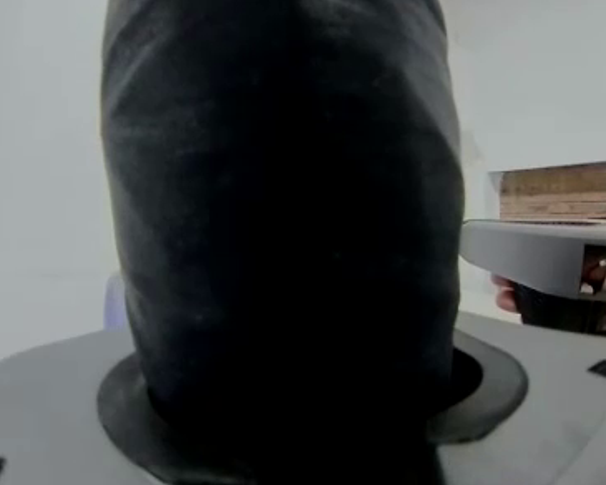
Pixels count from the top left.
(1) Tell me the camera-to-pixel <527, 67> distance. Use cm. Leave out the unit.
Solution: 88.9
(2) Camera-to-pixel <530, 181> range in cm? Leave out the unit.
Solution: 115.5
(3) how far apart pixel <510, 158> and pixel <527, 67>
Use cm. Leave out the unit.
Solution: 57.1
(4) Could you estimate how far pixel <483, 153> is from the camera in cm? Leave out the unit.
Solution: 120.6
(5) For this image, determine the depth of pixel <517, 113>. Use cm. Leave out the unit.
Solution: 102.0
